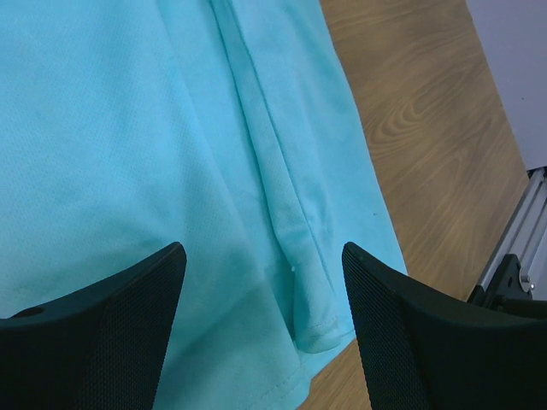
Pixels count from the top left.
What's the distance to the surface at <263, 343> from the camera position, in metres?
0.170 metres
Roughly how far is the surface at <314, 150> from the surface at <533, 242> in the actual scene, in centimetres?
45.4 centimetres
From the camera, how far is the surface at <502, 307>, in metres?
0.335 metres
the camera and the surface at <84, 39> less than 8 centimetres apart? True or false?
False
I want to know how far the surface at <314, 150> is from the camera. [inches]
7.7 inches
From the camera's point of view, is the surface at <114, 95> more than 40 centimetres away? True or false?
False
